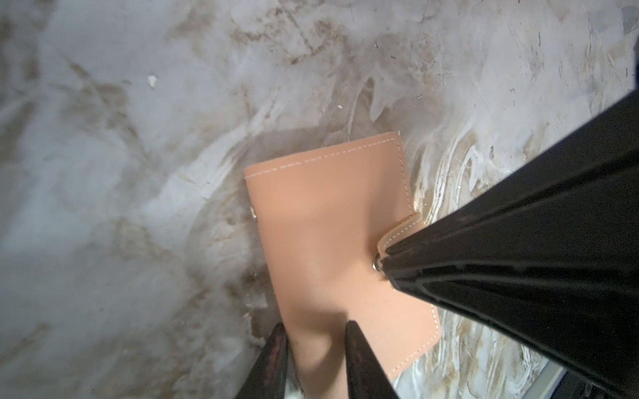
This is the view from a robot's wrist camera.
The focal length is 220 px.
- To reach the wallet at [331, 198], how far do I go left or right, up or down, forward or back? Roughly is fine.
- Right by 6 mm, up by 53 mm, forward by 13 mm
